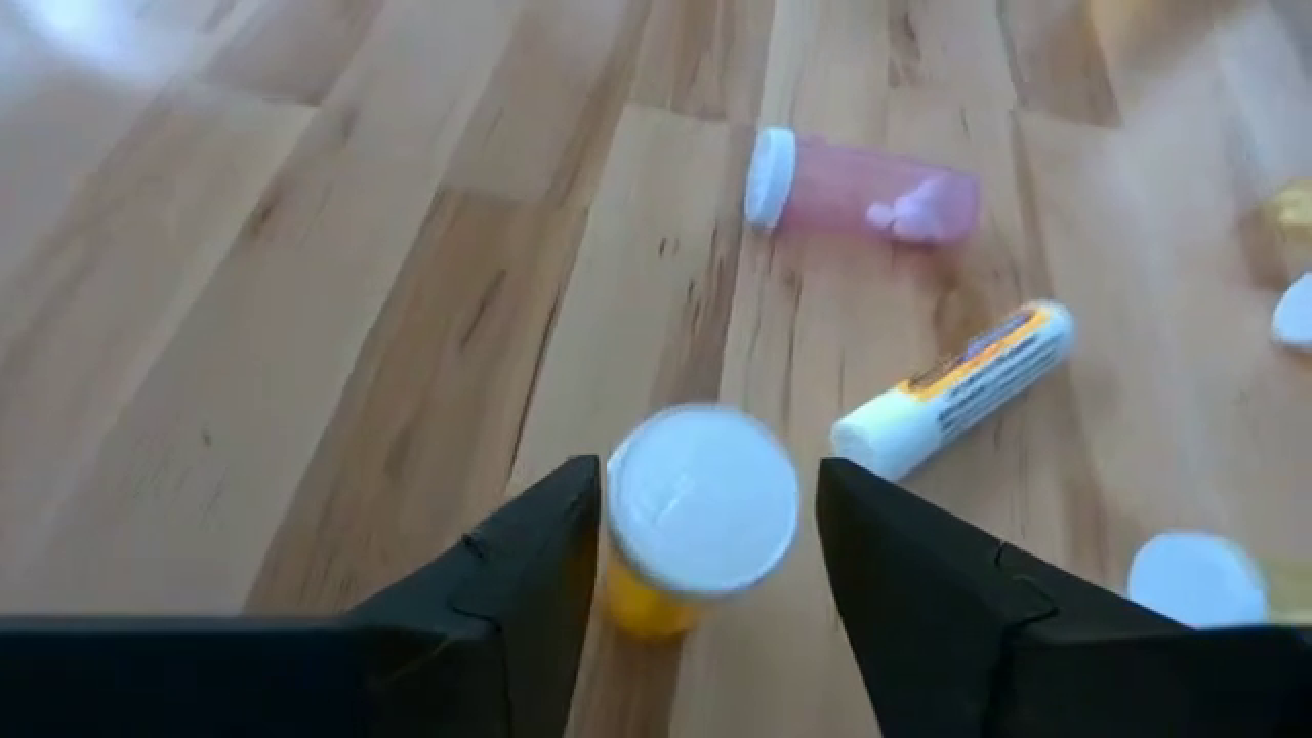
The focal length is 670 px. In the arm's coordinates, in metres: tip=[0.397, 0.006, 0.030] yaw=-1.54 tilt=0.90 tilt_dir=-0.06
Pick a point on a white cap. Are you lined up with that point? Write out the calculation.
White cap: at (704, 503)
Going straight down, the gripper lands at: (721, 490)
Offset right in the picture ≈ -0.006 m
Offset up in the picture ≈ -0.010 m
Picture right, in the arm's axes = (cos(yaw), sin(yaw)) = (cos(-1.54), sin(-1.54)) = (0.031, -1.000)
Picture up, in the arm's axes = (-sin(yaw), cos(yaw)) = (1.000, 0.031)
Move = offset right · picture right + offset up · picture up = -0.006 · (0.031, -1.000) + (-0.010) · (1.000, 0.031) = (-0.010, 0.006) m
Target = tip + move = (0.397, 0.006) + (-0.010, 0.006) = (0.387, 0.012) m
Length of the move = √((-0.010)² + 0.006²) = 0.012 m
Lined up (within 0.02 m)? 0.012 < 0.02, so yes
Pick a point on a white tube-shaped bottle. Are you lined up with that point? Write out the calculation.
White tube-shaped bottle: at (894, 431)
Going straight down, the gripper lands at: (721, 490)
Offset right in the picture ≈ 0.045 m
Offset up in the picture ≈ 0.026 m
Picture right, in the arm's axes = (cos(yaw), sin(yaw)) = (cos(-1.54), sin(-1.54)) = (0.031, -1.000)
Picture up, in the arm's axes = (-sin(yaw), cos(yaw)) = (1.000, 0.031)
Move = offset right · picture right + offset up · picture up = 0.045 · (0.031, -1.000) + 0.026 · (1.000, 0.031) = (0.027, -0.044) m
Target = tip + move = (0.397, 0.006) + (0.027, -0.044) = (0.424, -0.038) m
Length of the move = √(0.027² + (-0.044)²) = 0.052 m
Lined up (within 0.02 m)? 0.052 ≥ 0.02, so no
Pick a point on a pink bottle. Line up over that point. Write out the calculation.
Pink bottle: at (827, 187)
Going straight down, the gripper lands at: (721, 490)
Offset right in the picture ≈ 0.041 m
Offset up in the picture ≈ 0.105 m
Picture right, in the arm's axes = (cos(yaw), sin(yaw)) = (cos(-1.54), sin(-1.54)) = (0.031, -1.000)
Picture up, in the arm's axes = (-sin(yaw), cos(yaw)) = (1.000, 0.031)
Move = offset right · picture right + offset up · picture up = 0.041 · (0.031, -1.000) + 0.105 · (1.000, 0.031) = (0.106, -0.038) m
Target = tip + move = (0.397, 0.006) + (0.106, -0.038) = (0.503, -0.032) m
Length of the move = √(0.106² + (-0.038)²) = 0.113 m
Lined up before the move (within 0.02 m)? 0.113 ≥ 0.02, so no
